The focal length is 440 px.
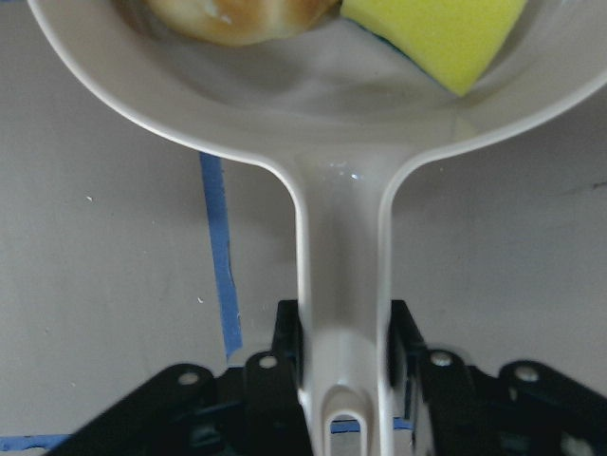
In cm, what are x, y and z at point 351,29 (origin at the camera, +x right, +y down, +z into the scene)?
(1.6, -8.0, 18.1)

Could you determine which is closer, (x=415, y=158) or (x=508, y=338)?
(x=415, y=158)

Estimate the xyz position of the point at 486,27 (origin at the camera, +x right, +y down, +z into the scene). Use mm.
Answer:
(62, -71, 158)

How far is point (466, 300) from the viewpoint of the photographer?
24.0 cm

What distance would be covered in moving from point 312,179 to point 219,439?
0.08 m

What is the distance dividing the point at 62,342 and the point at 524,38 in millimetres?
266

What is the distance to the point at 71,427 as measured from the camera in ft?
0.84

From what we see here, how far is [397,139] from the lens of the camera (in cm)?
15.2

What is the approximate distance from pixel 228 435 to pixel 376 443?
6.7 centimetres

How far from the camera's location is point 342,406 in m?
0.15

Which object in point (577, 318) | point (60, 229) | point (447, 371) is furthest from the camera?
point (577, 318)

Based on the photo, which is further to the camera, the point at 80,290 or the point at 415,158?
the point at 80,290

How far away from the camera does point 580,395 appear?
0.10 metres

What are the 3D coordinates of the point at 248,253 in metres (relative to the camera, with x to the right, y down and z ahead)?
(-0.033, 0.014, 0.230)

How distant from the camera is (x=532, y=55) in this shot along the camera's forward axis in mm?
166

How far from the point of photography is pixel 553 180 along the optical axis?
22.4cm

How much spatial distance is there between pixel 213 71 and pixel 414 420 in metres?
0.15

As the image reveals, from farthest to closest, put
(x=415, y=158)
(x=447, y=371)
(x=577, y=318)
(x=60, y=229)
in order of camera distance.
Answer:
1. (x=577, y=318)
2. (x=60, y=229)
3. (x=415, y=158)
4. (x=447, y=371)

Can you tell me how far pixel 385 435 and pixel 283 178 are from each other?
0.09m

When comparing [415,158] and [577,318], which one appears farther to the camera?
[577,318]

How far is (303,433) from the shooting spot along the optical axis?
84 millimetres

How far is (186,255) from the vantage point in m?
0.23

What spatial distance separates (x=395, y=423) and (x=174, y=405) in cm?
12.9
